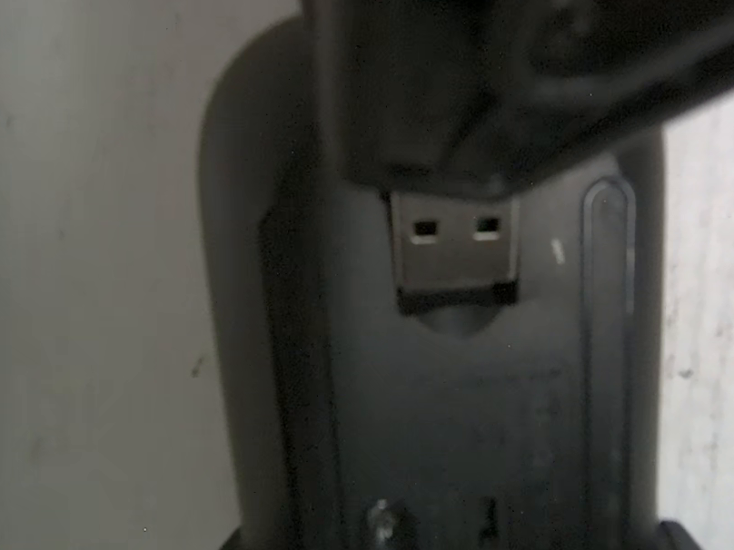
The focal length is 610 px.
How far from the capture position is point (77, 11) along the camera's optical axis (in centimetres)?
9.5

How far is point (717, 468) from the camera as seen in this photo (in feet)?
0.297

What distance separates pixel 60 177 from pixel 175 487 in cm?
4.9

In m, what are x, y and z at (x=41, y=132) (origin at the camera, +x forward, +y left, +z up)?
(0.100, 0.048, 0.021)

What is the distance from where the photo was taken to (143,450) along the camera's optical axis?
108mm

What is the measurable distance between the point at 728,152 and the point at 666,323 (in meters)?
0.026

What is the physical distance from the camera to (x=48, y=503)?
0.113 meters

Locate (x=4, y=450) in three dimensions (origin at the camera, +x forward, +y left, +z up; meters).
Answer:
(0.112, 0.056, -0.025)

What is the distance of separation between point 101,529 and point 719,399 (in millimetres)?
100

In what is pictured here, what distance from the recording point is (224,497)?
0.107 metres

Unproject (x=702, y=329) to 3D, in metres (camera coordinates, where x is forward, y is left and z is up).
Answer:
(0.087, -0.051, -0.008)

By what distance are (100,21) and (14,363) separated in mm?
52

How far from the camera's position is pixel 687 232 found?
0.277ft

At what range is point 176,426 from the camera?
0.348 feet

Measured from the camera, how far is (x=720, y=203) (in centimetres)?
8.2

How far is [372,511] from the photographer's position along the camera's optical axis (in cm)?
6.8
